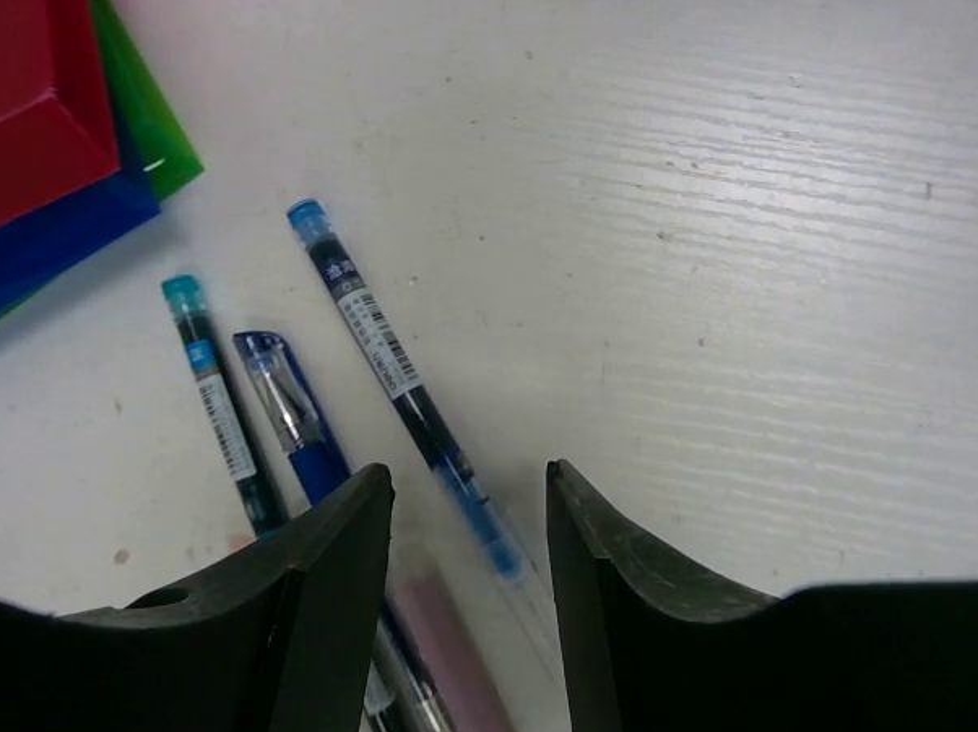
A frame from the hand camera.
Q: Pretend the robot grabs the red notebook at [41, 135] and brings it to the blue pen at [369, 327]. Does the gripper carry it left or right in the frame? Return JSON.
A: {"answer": "right"}
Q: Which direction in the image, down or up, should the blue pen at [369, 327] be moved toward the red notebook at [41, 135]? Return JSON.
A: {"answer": "up"}
